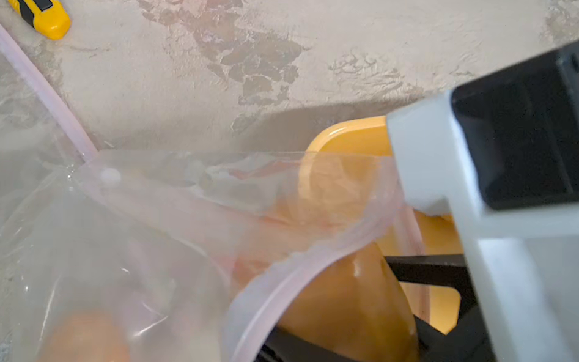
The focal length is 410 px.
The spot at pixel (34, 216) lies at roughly 28.7 cm from the camera.
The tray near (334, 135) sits 31.5 cm from the camera.
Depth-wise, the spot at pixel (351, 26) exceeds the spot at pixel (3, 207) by 16.2 cm.
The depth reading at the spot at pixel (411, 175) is 10.9 cm.
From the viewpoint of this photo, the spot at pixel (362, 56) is 43.3 cm away.
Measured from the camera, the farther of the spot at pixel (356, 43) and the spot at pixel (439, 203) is the spot at pixel (356, 43).
